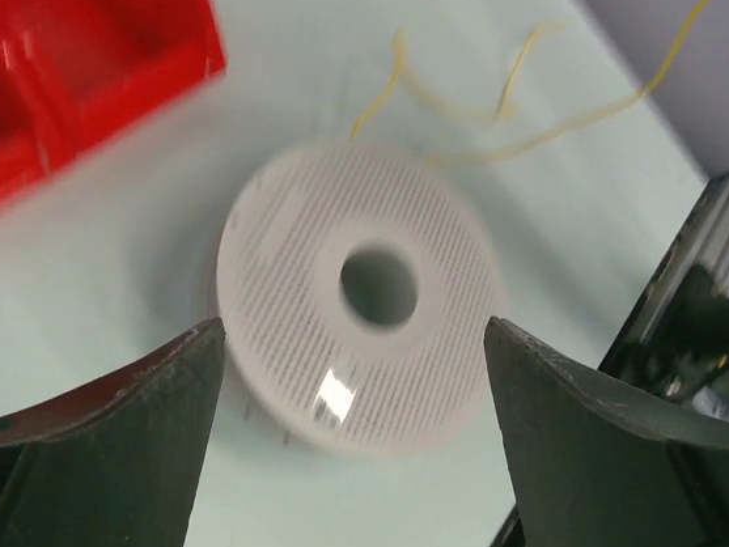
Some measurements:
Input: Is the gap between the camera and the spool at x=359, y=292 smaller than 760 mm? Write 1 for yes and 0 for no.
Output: 1
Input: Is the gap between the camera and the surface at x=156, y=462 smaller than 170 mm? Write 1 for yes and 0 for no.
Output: 1
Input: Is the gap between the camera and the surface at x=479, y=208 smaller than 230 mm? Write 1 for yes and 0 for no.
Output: 0
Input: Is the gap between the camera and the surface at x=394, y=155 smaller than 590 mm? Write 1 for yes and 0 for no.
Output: 1
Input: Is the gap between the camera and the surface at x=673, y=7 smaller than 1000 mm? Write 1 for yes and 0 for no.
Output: 1
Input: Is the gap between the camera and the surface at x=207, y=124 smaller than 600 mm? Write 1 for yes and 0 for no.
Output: 1
